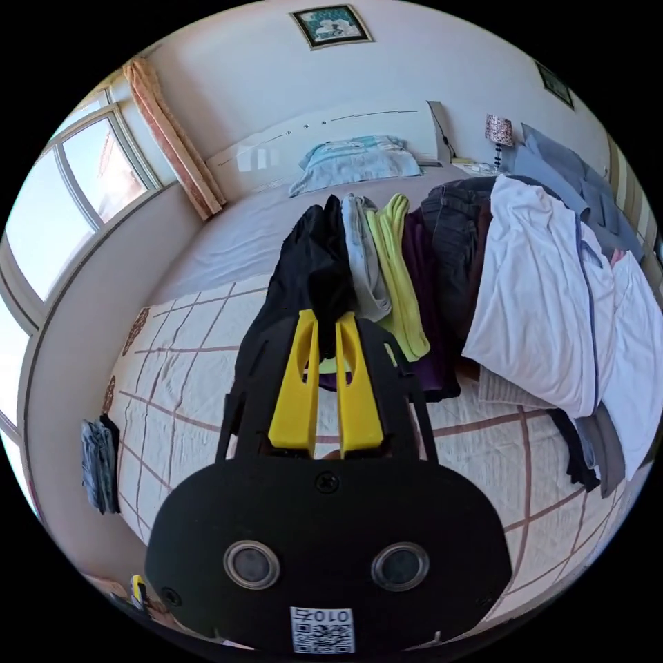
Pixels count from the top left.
Where along the depth axis is the point at (463, 315), counting from the camera? Give it in millimeters.
193 mm

the point at (333, 431) further than 620 mm from cam
Return a boolean.
false

Between the point at (263, 239) and the point at (333, 431), what's the distance? Give it in millimeters.
765 mm

